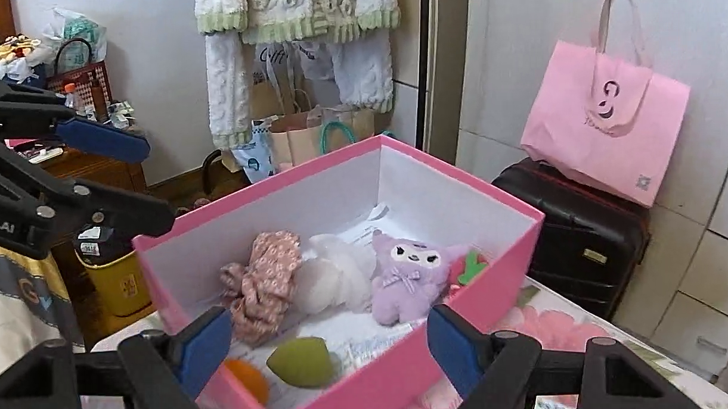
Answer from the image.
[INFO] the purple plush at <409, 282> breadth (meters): 0.062
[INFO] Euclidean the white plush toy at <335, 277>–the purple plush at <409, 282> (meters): 0.066
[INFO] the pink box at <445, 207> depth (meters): 0.439
